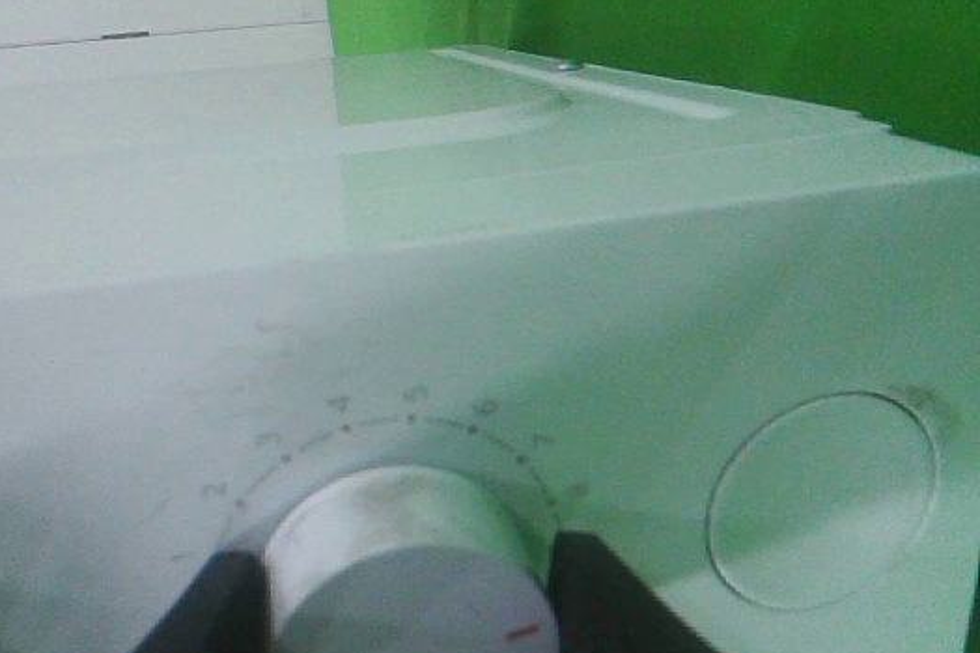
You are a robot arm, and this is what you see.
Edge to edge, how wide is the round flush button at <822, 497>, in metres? 0.03 m.
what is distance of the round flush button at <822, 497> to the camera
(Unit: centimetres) 13 cm.
